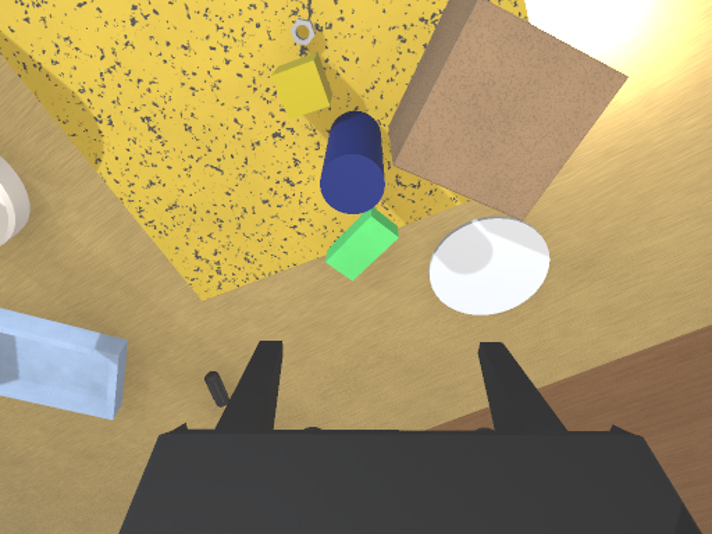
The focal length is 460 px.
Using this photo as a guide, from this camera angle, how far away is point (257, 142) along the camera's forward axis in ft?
1.05

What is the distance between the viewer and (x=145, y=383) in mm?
467

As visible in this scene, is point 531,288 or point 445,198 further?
point 531,288

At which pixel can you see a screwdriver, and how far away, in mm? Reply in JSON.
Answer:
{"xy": [217, 388], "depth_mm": 449}

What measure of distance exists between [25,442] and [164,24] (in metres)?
0.51

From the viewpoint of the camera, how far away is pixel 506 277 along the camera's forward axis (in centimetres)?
37.8

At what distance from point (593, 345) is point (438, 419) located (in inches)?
6.80

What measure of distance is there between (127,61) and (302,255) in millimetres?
178

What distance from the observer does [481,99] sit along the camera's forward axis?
233mm

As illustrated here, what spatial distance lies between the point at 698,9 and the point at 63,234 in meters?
0.47

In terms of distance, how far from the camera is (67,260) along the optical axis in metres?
0.38

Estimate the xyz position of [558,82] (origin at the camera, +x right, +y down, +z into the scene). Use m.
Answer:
(0.101, -0.092, 0.227)

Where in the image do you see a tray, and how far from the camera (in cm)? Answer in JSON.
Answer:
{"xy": [61, 366], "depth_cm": 45.1}

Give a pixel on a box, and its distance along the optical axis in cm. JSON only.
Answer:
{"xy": [497, 107], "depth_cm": 23.5}

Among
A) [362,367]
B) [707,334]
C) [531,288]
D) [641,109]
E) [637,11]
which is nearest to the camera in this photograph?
[637,11]

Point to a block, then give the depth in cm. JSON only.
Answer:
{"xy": [302, 85], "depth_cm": 27.2}

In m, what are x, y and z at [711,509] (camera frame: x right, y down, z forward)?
(1.575, 1.076, 2.028)

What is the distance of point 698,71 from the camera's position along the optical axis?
0.948ft

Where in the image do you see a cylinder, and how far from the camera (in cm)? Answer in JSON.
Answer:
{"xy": [353, 164], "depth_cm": 24.5}

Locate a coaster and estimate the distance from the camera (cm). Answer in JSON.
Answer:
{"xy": [488, 264], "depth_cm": 37.1}

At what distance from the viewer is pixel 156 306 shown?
16.07 inches

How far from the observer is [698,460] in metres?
1.82

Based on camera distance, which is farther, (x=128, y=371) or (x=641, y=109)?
(x=128, y=371)
